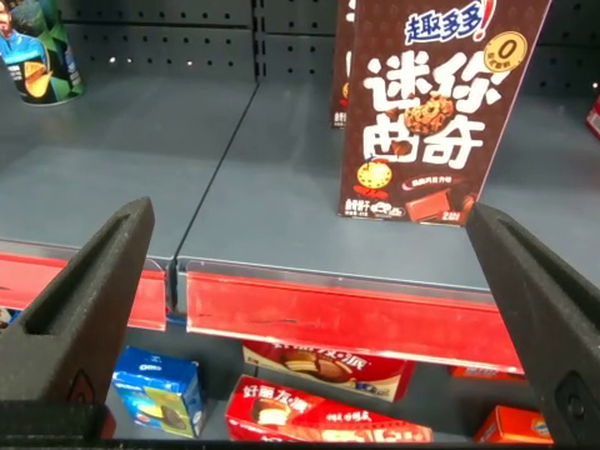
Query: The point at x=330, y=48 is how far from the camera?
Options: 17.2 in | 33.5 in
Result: 17.2 in
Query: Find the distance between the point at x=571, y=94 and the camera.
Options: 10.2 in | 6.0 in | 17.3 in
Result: 17.3 in
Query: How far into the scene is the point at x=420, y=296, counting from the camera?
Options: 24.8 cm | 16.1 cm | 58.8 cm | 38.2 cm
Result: 24.8 cm
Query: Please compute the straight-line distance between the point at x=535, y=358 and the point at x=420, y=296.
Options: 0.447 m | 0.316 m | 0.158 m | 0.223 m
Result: 0.158 m
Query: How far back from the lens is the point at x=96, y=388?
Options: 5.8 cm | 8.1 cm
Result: 8.1 cm
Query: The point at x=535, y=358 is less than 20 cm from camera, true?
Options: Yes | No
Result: Yes
